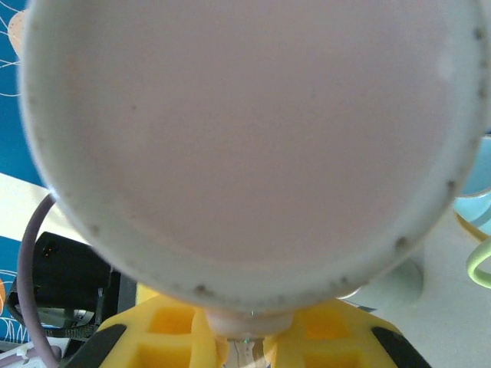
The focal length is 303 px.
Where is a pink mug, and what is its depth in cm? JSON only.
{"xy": [253, 147], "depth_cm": 5.5}
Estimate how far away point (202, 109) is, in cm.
5.6
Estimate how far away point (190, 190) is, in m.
0.055
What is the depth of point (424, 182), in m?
0.055
